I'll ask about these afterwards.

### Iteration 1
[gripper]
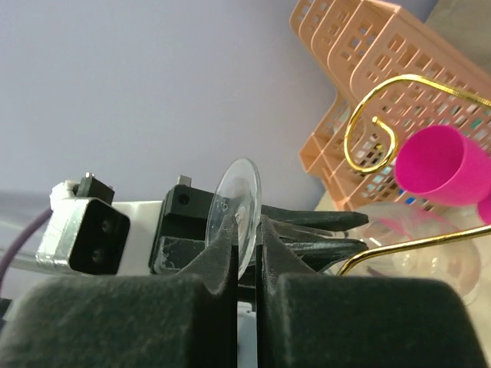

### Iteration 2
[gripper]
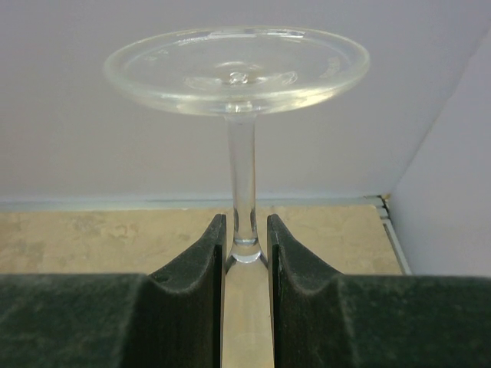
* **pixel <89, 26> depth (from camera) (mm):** 394
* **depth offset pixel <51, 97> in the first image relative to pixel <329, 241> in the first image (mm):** 437
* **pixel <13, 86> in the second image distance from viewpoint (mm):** 452
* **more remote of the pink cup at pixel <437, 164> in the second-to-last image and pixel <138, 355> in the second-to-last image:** pink cup at pixel <437, 164> in the second-to-last image
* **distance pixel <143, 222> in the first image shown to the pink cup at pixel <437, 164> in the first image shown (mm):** 348
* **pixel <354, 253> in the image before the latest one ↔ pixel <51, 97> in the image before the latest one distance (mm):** 674
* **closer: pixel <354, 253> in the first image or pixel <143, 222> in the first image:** pixel <354, 253> in the first image
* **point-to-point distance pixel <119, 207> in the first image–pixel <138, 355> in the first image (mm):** 184
